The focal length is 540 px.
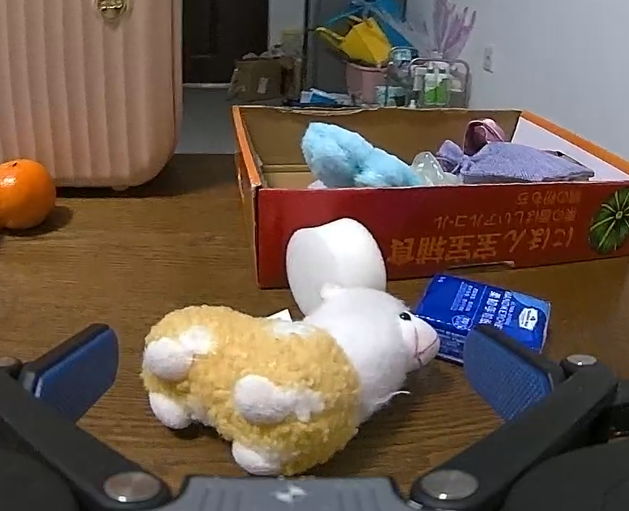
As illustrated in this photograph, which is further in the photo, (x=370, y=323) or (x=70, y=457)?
(x=370, y=323)

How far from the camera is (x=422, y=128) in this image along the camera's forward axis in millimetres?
555

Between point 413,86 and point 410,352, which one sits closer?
point 410,352

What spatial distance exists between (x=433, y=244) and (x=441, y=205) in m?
0.029

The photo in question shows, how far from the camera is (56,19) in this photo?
1.258ft

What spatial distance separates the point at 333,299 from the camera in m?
0.262

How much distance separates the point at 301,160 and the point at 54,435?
49.0 centimetres

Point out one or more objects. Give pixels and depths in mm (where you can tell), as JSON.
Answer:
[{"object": "white foam-looking block", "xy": [336, 262], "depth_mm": 283}, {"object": "purple cloth", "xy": [507, 160], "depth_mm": 390}, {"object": "red cardboard box", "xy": [441, 240], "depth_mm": 358}, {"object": "desk", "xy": [122, 262], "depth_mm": 373}, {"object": "small blue packet", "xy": [485, 316]}, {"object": "plush sheep", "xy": [289, 382], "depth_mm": 196}]

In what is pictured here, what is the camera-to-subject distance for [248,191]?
361mm

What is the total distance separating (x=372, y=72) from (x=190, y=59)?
256.5 centimetres

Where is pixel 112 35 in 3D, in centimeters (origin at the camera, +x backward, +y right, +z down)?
(-39.8, -16.7, -17.8)

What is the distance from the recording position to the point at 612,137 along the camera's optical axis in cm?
111.9

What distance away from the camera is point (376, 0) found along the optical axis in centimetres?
244.0

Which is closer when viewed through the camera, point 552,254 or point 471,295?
point 471,295

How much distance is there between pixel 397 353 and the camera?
237mm

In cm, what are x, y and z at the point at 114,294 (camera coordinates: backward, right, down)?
(-33.6, -12.9, 2.7)

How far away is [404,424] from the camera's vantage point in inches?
9.89

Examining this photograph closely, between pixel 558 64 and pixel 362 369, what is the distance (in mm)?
1407
